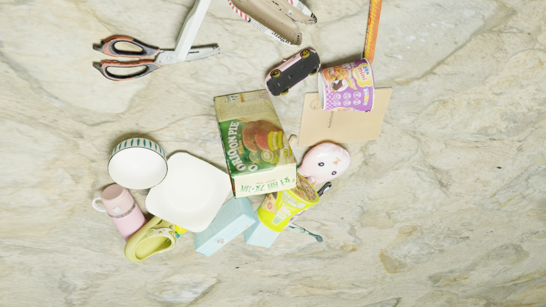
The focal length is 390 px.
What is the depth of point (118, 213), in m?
0.887
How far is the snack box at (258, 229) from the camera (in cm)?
104.5
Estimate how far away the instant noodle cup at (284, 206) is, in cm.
91.9
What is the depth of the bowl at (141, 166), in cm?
81.6
